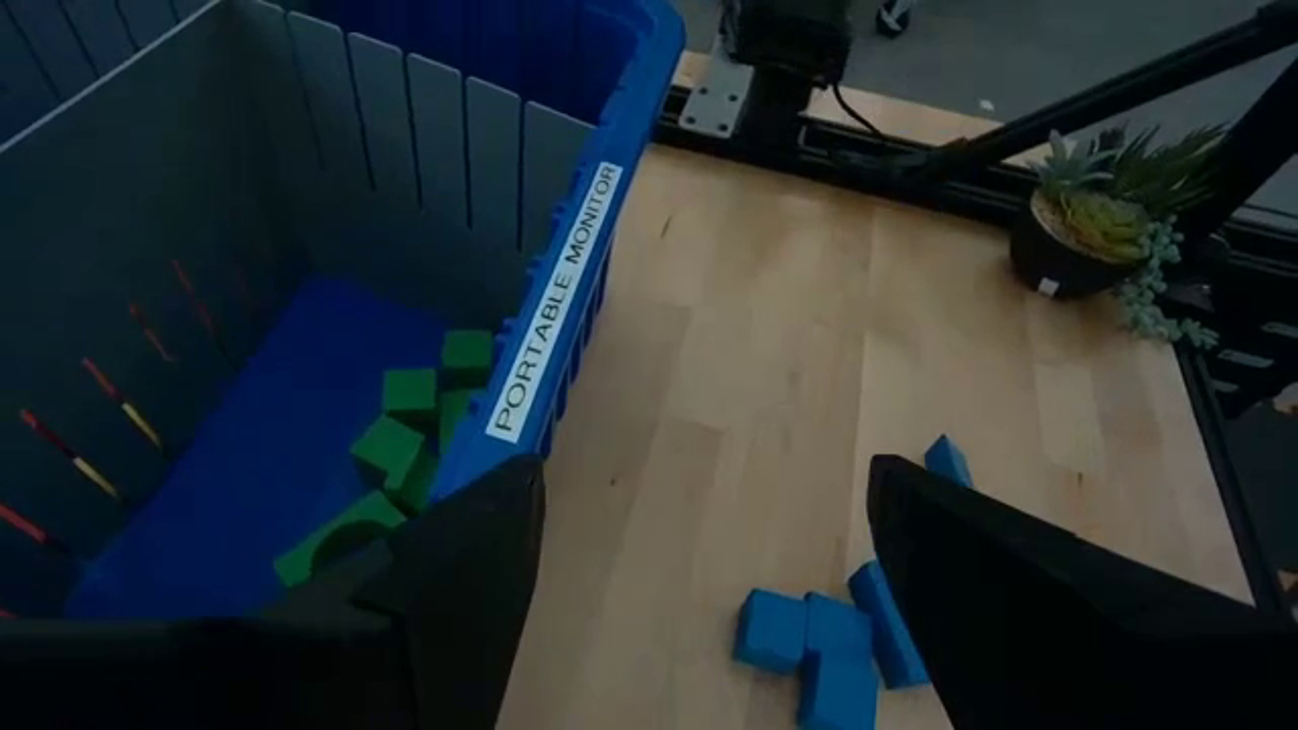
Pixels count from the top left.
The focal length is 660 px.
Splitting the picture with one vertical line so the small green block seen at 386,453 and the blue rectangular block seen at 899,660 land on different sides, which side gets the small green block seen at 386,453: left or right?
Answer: Left
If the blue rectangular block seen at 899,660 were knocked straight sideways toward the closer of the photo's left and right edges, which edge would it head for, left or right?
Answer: Right
